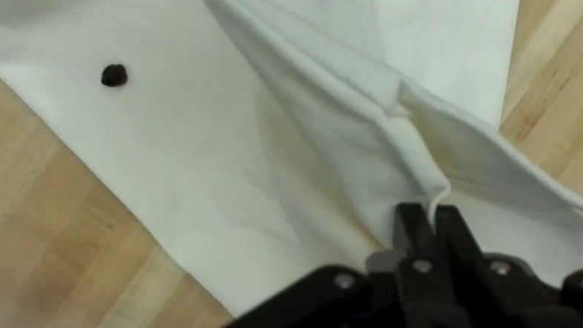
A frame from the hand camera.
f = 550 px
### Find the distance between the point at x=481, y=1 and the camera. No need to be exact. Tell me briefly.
36 cm, roughly.

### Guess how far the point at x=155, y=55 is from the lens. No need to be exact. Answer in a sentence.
I'd estimate 32 cm.

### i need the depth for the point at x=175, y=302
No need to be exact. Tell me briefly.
Looks like 36 cm.

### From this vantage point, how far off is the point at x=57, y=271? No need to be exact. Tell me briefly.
Looks like 34 cm.

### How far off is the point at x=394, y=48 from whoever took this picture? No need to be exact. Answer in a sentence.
I'd say 35 cm.

